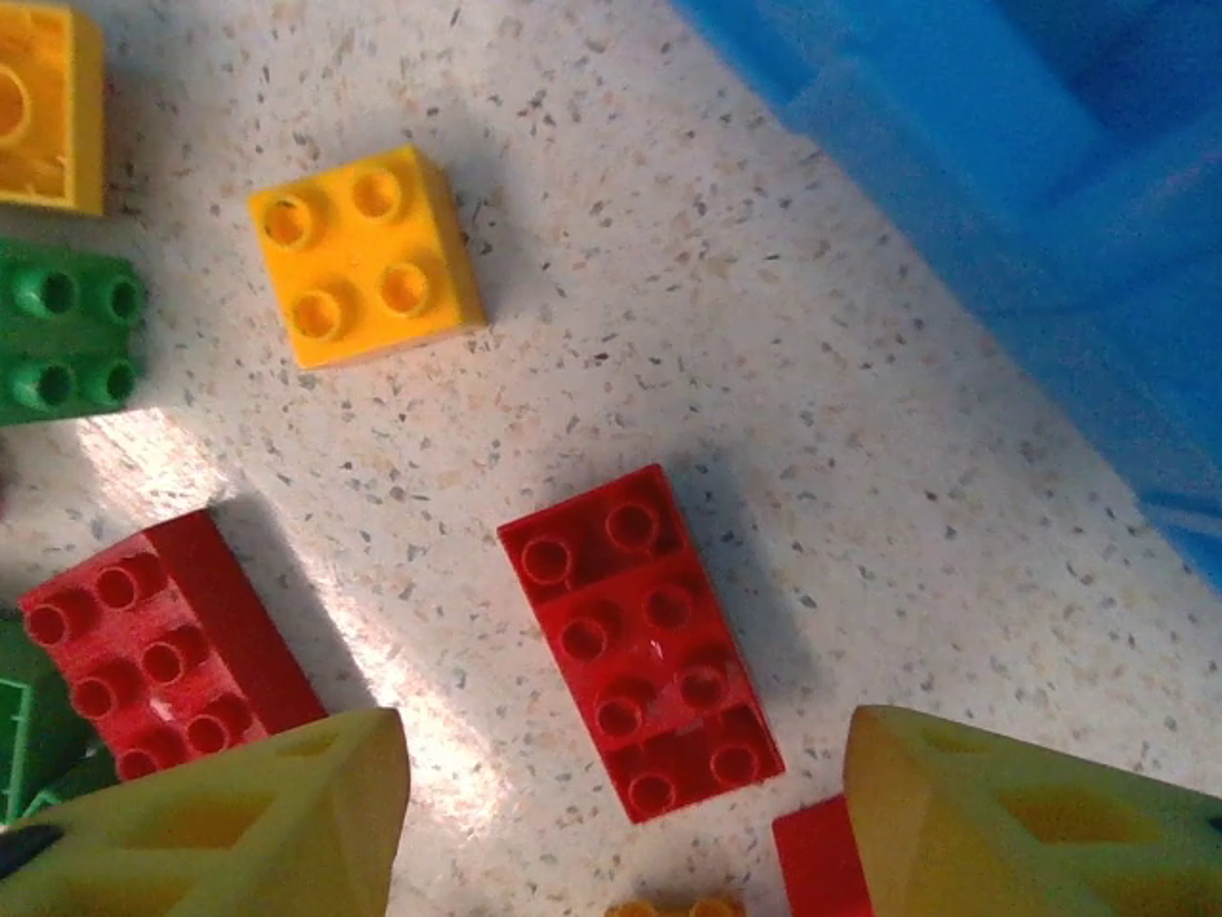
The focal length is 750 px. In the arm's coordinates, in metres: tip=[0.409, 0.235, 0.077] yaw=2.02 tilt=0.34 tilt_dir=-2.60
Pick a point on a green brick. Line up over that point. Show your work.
Green brick: at (69, 304)
Going straight down, the gripper lands at: (631, 629)
Gap right in the image ≈ -0.099 m
Gap up in the image ≈ 0.060 m
Image right, in the arm's axes = (cos(yaw), sin(yaw)) = (cos(2.02), sin(2.02)) = (-0.434, 0.901)
Image up, in the arm's axes = (-sin(yaw), cos(yaw)) = (-0.901, -0.434)
Move = gap right × image right + gap up × image up = -0.099 × (-0.434, 0.901) + 0.060 × (-0.901, -0.434) = (-0.011, -0.115) m
New position = tip + move = (0.409, 0.235) + (-0.011, -0.115) = (0.398, 0.120) m
Length of the move = √((-0.011)² + (-0.115)²) = 0.116 m
Lined up before moving (within 0.02 m)? 0.116 ≥ 0.02, so no
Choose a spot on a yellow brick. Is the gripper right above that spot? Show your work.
Yellow brick: at (367, 258)
Going straight down, the gripper lands at: (631, 629)
Gap right in the image ≈ -0.044 m
Gap up in the image ≈ 0.067 m
Image right, in the arm's axes = (cos(yaw), sin(yaw)) = (cos(2.02), sin(2.02)) = (-0.434, 0.901)
Image up, in the arm's axes = (-sin(yaw), cos(yaw)) = (-0.901, -0.434)
Move = gap right × image right + gap up × image up = -0.044 × (-0.434, 0.901) + 0.067 × (-0.901, -0.434) = (-0.041, -0.069) m
New position = tip + move = (0.409, 0.235) + (-0.041, -0.069) = (0.368, 0.166) m
Length of the move = √((-0.041)² + (-0.069)²) = 0.080 m
Lined up (within 0.02 m)? 0.080 ≥ 0.02, so no
